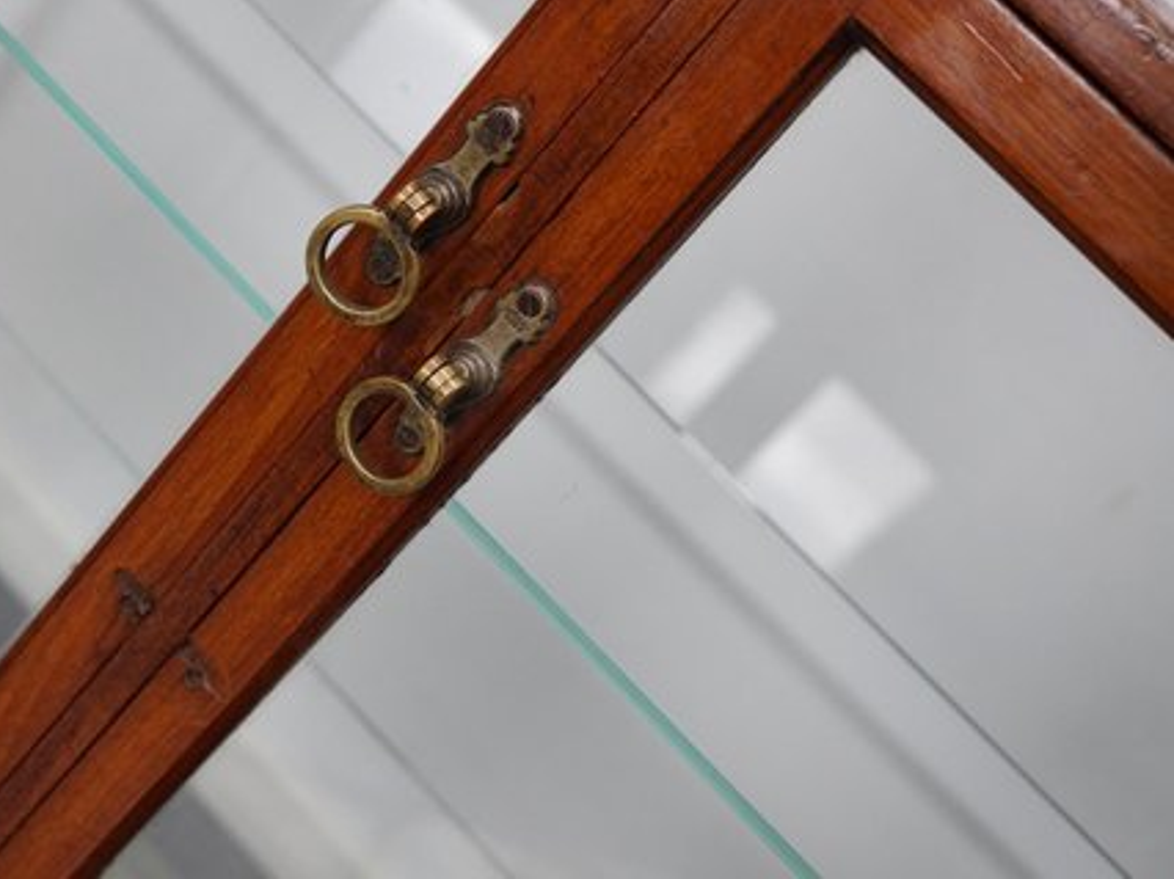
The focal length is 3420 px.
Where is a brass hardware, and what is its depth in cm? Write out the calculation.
Position in the image: (414, 216)
Opposite edges: (329, 304), (519, 108)
Apparent size = √((519 − 329)² + (304 − 108)²) = 273 px
Actual size ≈ 7.0 cm
Depth = focal length × actual size / apparent size = 3420 × 7.0 / 273 = 87.7 cm
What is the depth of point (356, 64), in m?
1.00
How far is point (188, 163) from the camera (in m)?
1.03
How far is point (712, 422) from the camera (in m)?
0.98
